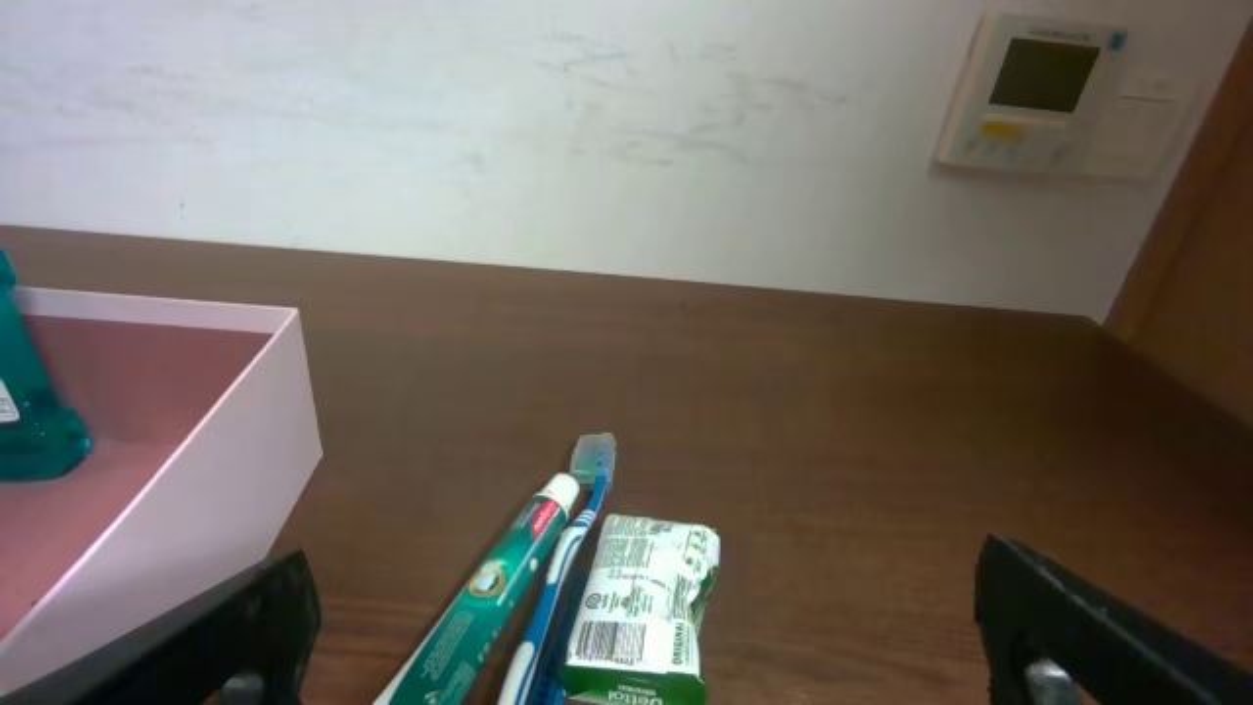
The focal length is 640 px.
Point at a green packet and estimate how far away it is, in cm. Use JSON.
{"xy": [633, 653], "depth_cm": 23.6}
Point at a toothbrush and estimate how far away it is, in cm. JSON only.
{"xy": [594, 457], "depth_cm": 36.2}
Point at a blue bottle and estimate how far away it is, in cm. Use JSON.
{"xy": [46, 441], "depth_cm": 30.9}
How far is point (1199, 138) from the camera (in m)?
0.58
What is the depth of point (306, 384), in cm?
33.0
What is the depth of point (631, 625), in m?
0.24
